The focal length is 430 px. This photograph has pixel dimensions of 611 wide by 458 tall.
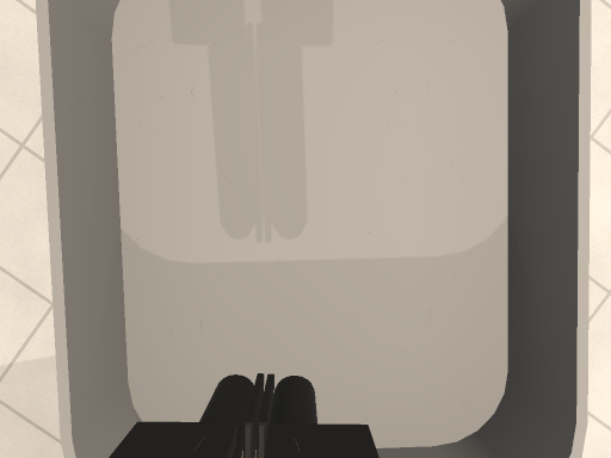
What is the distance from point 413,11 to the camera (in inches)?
6.26

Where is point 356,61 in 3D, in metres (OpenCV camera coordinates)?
(0.019, -0.063, 0.159)

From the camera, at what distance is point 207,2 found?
157 millimetres

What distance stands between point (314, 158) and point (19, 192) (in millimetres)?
113

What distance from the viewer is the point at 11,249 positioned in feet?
0.536

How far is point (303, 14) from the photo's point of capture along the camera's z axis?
0.519 ft

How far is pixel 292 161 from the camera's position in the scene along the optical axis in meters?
0.161

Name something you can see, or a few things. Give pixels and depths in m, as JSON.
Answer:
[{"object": "tray", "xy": [322, 215], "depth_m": 0.162}]

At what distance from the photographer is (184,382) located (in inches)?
6.47

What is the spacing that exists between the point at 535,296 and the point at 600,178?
0.060 meters

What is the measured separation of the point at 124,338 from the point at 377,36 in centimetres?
14.9

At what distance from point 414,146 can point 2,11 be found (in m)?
0.162

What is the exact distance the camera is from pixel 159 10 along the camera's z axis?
0.157 meters

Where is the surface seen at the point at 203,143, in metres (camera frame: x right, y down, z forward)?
(-0.038, -0.032, 0.160)

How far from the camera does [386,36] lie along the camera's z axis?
0.522 ft
